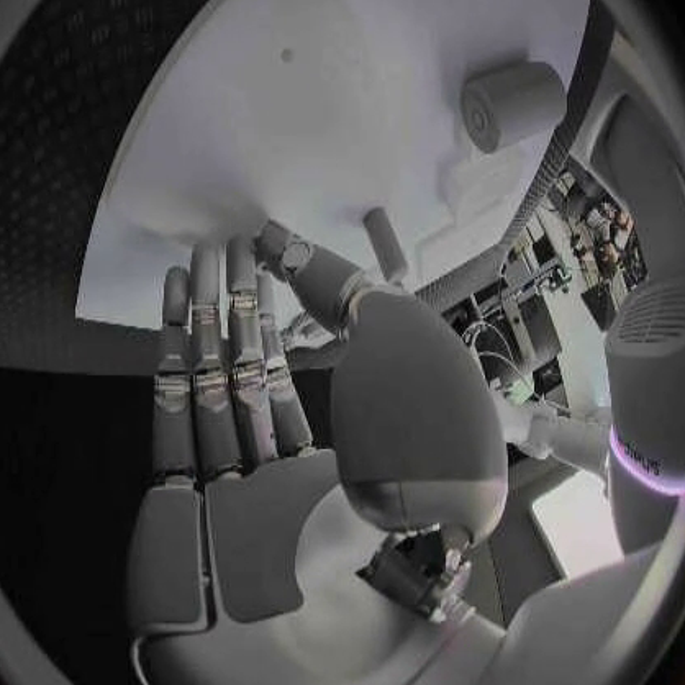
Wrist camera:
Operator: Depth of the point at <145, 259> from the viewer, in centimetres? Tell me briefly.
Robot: Estimated at 9.1 cm.
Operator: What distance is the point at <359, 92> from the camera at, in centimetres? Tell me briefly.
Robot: Estimated at 6.8 cm.
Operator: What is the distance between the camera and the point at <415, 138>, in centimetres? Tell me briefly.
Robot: The point at <415, 138> sits about 9.9 cm away.
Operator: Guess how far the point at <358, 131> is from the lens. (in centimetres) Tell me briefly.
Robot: The point at <358, 131> sits about 8.4 cm away.
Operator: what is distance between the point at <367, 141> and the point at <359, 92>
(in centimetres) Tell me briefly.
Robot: Somewhere around 2.4 cm.
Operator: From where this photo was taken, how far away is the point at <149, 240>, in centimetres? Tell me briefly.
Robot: Its depth is about 8.3 cm.
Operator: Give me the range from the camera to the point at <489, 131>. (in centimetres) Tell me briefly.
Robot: It's about 7.5 cm away.
